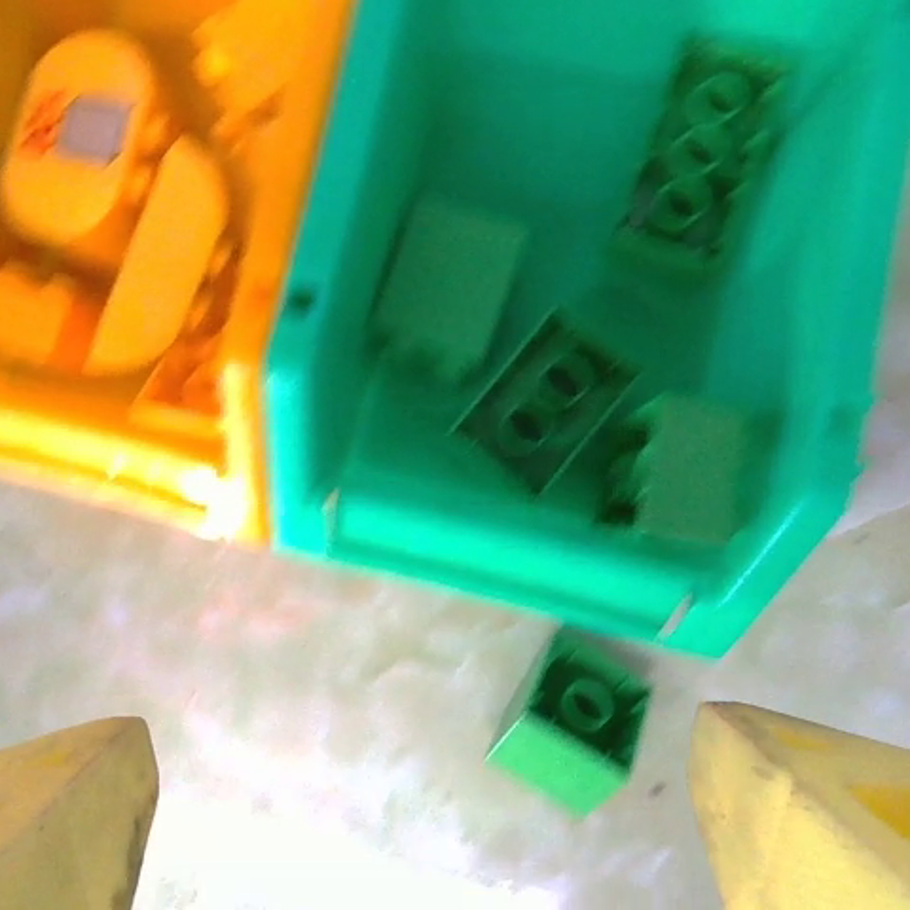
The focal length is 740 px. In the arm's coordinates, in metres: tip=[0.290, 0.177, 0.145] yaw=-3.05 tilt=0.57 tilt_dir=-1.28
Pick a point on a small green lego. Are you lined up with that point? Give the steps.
Small green lego: pixel (560, 387)
Going straight down, the gripper lands at: (475, 628)
Error right in the image ≈ 0.026 m
Error up in the image ≈ 0.068 m
Image right, in the arm's axes = (cos(yaw), sin(yaw)) = (cos(-3.05), sin(-3.05)) = (-0.996, -0.091)
Image up, in the arm's axes = (-sin(yaw), cos(yaw)) = (0.091, -0.996)
Move = error right * image right + error up * image up = 0.026 * (-0.996, -0.091) + 0.068 * (0.091, -0.996) = (-0.020, -0.070) m
Target = tip + move = (0.290, 0.177) + (-0.020, -0.070) = (0.270, 0.107) m
Length of the move = sqrt((-0.020)^2 + (-0.070)^2) = 0.073 m
Lined up (within 0.02 m)? 0.073 >= 0.02, so no
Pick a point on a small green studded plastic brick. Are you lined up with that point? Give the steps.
Small green studded plastic brick: pixel (573, 721)
Going straight down, the gripper lands at: (475, 628)
Error right in the image ≈ 0.026 m
Error up in the image ≈ -0.022 m
Image right, in the arm's axes = (cos(yaw), sin(yaw)) = (cos(-3.05), sin(-3.05)) = (-0.996, -0.091)
Image up, in the arm's axes = (-sin(yaw), cos(yaw)) = (0.091, -0.996)
Move = error right * image right + error up * image up = 0.026 * (-0.996, -0.091) + (-0.022) * (0.091, -0.996) = (-0.028, 0.020) m
Target = tip + move = (0.290, 0.177) + (-0.028, 0.020) = (0.262, 0.197) m
Length of the move = sqrt((-0.028)^2 + 0.020^2) = 0.034 m
Lined up (within 0.02 m)? 0.034 >= 0.02, so no
